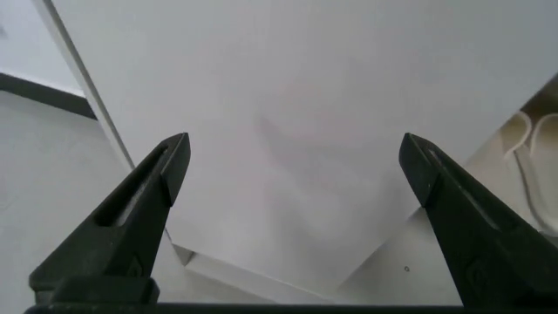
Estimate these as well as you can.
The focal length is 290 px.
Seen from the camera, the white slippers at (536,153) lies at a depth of 0.259 m.
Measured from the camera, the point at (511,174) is 0.286 m away.
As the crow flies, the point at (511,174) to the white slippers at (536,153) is 0.035 m.
